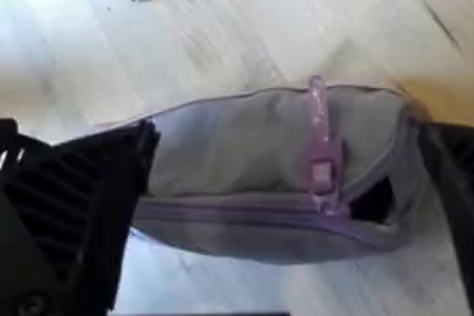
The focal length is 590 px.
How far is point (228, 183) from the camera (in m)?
0.264
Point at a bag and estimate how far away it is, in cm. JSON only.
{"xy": [289, 180], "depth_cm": 25.4}
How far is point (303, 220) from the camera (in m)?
0.249
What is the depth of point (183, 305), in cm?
36.2
